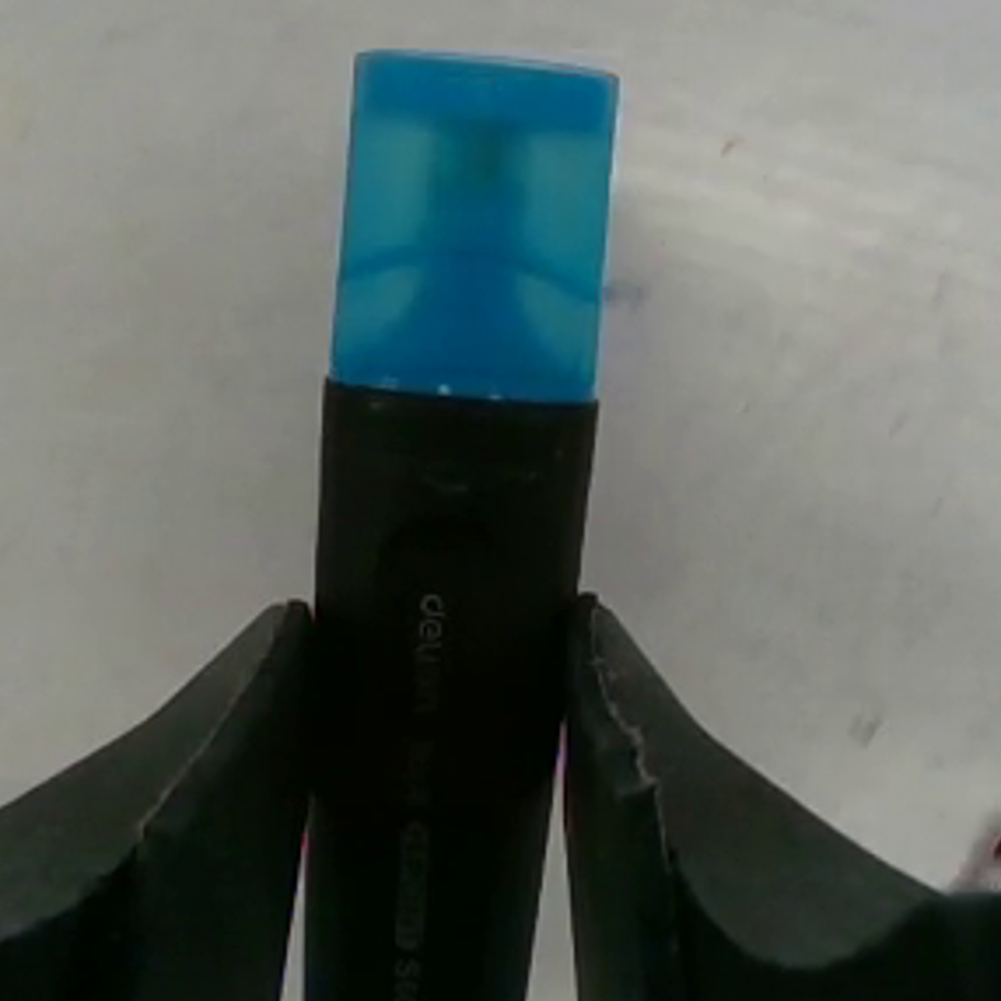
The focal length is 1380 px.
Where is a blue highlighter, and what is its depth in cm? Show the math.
Position in the image: (463, 390)
Opposite edges: (320, 556), (575, 574)
Span in pixels = √((575 − 320)² + (574 − 556)²) = 256 px
Physical span ≈ 2.6 cm
Distance = focal length × physical span ÷ span in pixels = 1380 × 2.6 ÷ 256 = 14.0 cm
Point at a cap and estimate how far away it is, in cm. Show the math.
Position in the image: (477, 208)
Opposite edges: (461, 393), (489, 62)
Span in pixels = √((489 − 461)² + (393 − 62)²) = 332 px
Physical span ≈ 3.1 cm
Distance = focal length × physical span ÷ span in pixels = 1380 × 3.1 ÷ 332 = 12.9 cm
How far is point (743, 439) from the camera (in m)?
0.213
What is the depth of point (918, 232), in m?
0.207
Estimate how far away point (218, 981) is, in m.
0.085
